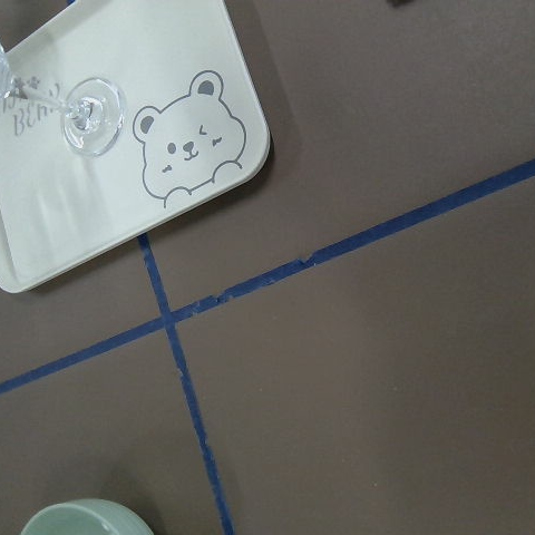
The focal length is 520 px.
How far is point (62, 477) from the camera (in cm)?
46.8
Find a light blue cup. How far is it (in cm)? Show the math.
Pixel: (76, 513)
Edges: (32, 517), (139, 517)
Apparent span = 139 − 32 = 107 px
Real span ≈ 8.4 cm
Distance = focal length × real span ÷ apparent span = 520 × 8.4 ÷ 107 = 40.8 cm
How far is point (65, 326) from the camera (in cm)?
47.1
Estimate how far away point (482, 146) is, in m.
0.338
